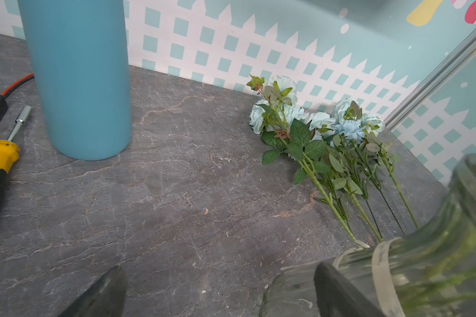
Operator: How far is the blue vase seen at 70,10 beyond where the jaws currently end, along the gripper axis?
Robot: 13.3cm more.
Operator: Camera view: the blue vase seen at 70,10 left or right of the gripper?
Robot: For the blue vase seen at 70,10, it's left.
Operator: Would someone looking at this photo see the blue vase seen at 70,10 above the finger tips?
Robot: Yes.
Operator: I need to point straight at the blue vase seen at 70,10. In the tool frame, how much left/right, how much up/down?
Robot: It's 11.7cm to the left and 11.2cm up in the gripper's frame.
